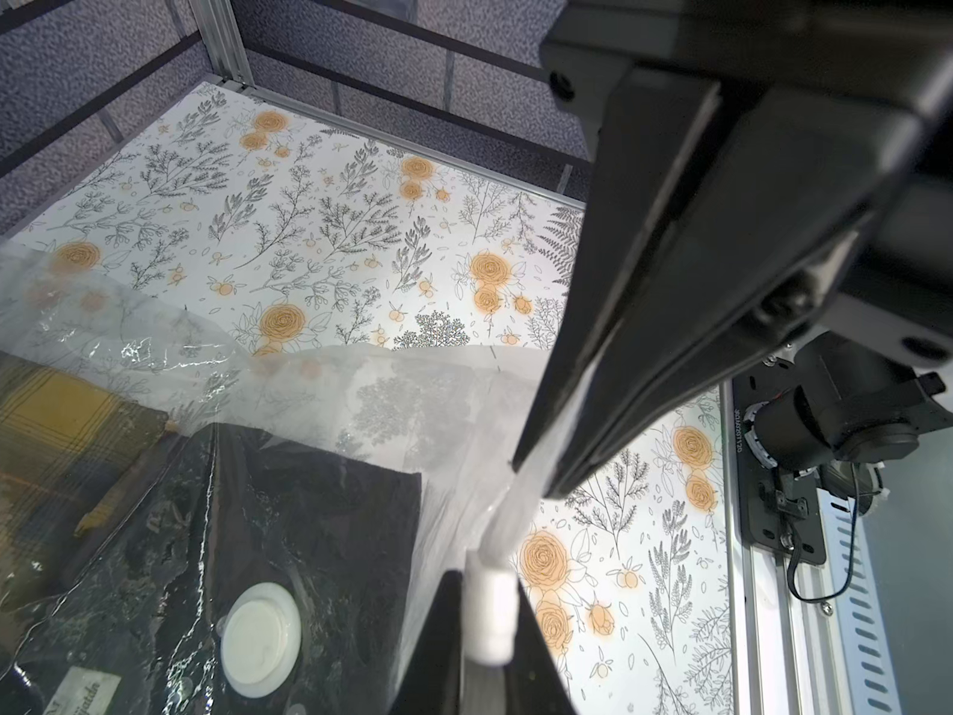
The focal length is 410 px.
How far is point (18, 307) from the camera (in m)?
0.344
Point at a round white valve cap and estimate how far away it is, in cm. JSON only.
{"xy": [264, 625], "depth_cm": 23.6}
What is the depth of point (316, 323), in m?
0.385
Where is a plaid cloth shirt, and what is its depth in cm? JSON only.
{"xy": [15, 442], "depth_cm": 25.0}
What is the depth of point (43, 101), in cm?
40.7
